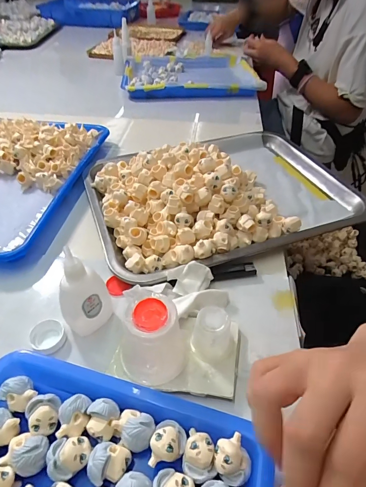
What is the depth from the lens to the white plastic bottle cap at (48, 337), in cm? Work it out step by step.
Edge pixels: (29, 337), (66, 337)
Real size across the line of sight ≈ 3.5 cm
Size in pixels = 66 - 29 = 37 px
Focal length ≈ 310 px
Distance from the camera = focal length · real size / size in pixels = 310 · 3.5 / 37 = 29.3 cm
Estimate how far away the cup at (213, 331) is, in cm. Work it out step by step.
Edge pixels: (210, 306), (210, 363)
Real size across the line of sight ≈ 4.8 cm
Size in pixels = 363 - 306 = 57 px
Distance from the camera = focal length · real size / size in pixels = 310 · 4.8 / 57 = 26.1 cm
